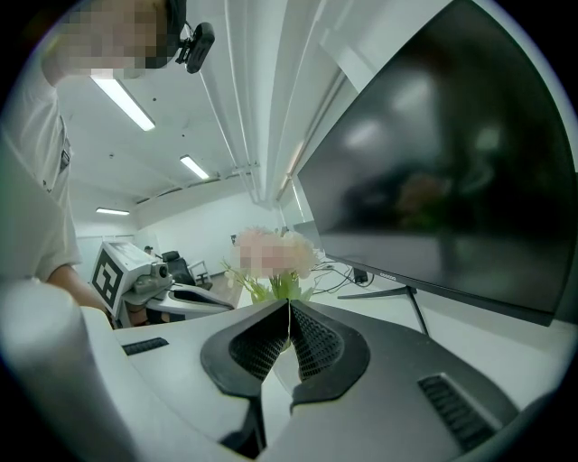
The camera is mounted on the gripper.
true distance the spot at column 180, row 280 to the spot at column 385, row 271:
2.68 m.
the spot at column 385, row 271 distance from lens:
0.27 m.
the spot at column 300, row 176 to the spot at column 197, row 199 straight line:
4.48 m.
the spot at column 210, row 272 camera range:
3.66 m.
